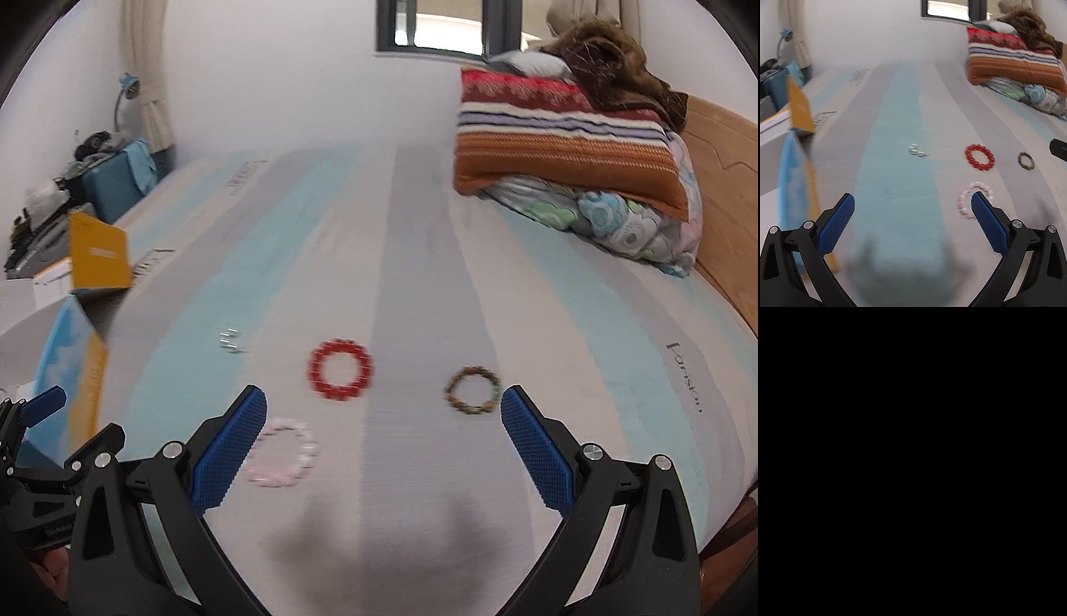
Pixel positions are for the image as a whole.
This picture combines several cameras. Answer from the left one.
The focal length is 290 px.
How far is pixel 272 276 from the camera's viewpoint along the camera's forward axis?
1.448ft

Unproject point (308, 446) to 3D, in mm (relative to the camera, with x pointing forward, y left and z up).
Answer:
(236, 72, -124)

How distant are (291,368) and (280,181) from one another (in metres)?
0.71

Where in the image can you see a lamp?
(130, 87)

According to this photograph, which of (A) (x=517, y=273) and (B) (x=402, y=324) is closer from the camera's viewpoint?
(B) (x=402, y=324)

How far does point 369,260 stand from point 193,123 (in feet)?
3.90

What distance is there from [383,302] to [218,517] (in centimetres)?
32.8

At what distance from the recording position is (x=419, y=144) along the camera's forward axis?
1.01m

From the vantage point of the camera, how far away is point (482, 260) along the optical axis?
1.633 ft

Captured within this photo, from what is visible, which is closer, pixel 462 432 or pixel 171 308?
pixel 462 432

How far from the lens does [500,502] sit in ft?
0.66

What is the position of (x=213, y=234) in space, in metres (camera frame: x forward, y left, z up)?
(0.564, 0.396, 0.168)

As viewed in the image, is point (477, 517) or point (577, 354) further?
point (577, 354)

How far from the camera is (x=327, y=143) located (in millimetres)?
1011

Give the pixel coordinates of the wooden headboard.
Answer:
[725, 189]

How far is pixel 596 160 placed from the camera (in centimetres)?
47.5

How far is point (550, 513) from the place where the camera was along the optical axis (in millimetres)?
185

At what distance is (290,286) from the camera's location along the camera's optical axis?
42.1cm

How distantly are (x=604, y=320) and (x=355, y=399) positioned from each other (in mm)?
397
